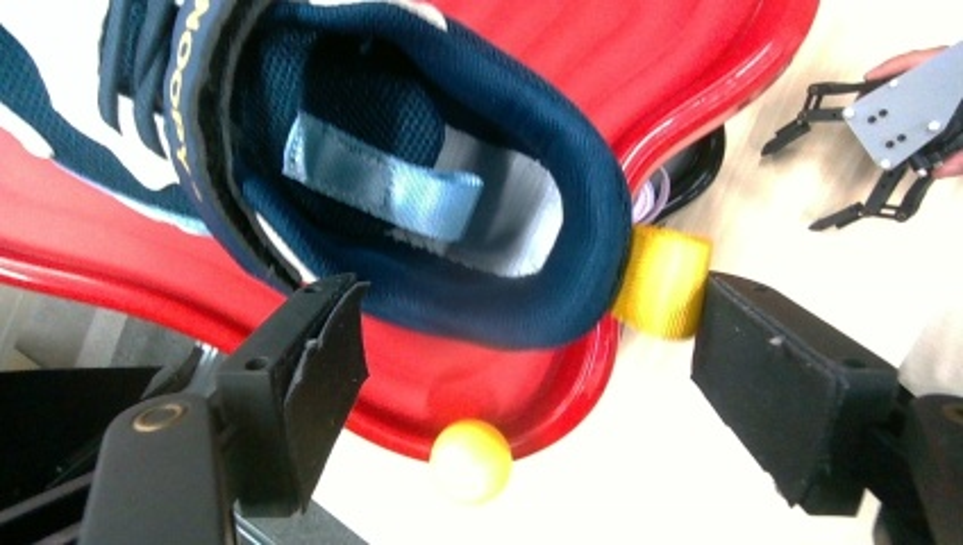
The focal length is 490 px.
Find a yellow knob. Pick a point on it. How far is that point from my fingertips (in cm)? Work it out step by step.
Where the fingertips would meet: pixel (524, 305), depth: about 11.4 cm
Yellow knob: pixel (469, 459), depth: about 18.1 cm
Forward = object depth - fingertip depth = 18.1 - 11.4 = 6.7 cm
Right of the fingertips: about -1.4 cm
Down from the fingertips: about 6.1 cm
Distance = sqrt(forward^2 + right^2 + down^2) = sqrt(6.7^2 + (-1.4)^2 + 6.1^2) = 9.2 cm
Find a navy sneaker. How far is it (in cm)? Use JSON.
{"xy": [396, 171], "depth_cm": 13.7}
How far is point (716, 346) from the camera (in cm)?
8.9
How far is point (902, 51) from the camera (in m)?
0.444
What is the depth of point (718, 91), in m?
0.193
